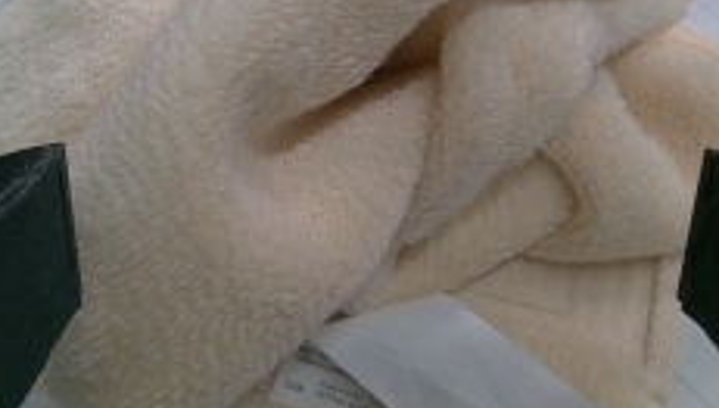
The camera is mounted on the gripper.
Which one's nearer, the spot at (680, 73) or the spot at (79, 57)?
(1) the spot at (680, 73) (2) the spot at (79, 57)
2
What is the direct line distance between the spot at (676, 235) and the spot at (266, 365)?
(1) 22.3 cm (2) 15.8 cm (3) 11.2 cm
3
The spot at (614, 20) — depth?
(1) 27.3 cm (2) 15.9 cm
2
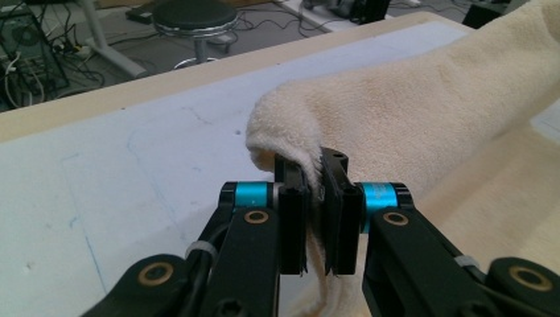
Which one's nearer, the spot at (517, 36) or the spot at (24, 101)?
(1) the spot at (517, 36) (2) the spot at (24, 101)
1
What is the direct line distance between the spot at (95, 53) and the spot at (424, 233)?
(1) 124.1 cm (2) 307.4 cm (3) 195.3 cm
3
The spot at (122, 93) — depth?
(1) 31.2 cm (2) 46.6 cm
1
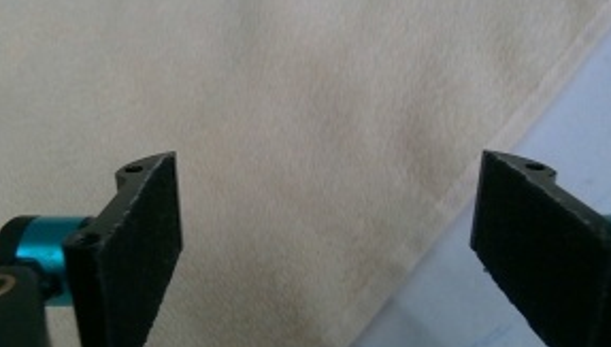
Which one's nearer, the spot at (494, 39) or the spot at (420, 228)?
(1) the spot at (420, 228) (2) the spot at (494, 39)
1
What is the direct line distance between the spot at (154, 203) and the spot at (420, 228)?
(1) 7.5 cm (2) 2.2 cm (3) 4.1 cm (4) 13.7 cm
1
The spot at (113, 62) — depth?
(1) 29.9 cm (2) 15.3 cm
2
